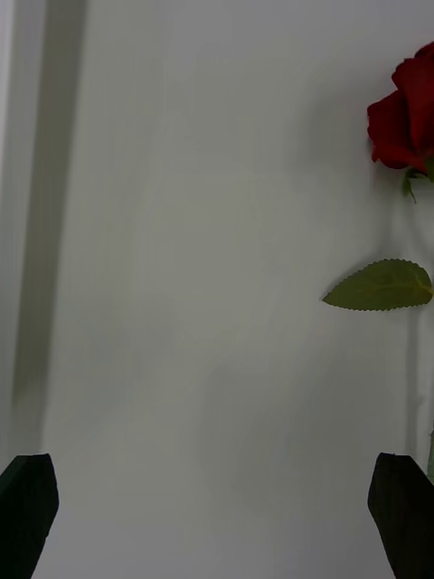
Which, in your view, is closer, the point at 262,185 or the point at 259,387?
the point at 262,185

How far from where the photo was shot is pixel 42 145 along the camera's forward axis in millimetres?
212

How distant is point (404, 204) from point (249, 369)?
0.139 metres

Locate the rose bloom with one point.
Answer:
(408,112)

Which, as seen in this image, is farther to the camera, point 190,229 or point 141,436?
point 141,436

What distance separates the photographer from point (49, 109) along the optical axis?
0.208 metres

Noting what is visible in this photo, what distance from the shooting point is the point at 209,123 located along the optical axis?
206mm

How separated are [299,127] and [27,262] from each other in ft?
0.613

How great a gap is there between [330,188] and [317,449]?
172mm

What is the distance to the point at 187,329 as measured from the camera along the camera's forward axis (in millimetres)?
229

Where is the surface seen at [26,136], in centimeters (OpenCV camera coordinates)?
(-10.8, -8.8, 20.1)

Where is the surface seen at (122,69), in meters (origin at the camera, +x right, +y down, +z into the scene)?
(-0.053, -0.127, 0.203)

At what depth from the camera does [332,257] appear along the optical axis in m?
0.217

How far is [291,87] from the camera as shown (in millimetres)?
201

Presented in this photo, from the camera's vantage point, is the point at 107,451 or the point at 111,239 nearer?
the point at 111,239

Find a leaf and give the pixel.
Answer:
[381, 284]

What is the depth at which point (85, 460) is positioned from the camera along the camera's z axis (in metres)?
0.249

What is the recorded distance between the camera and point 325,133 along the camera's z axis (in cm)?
20.4

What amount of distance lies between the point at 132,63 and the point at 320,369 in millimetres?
218
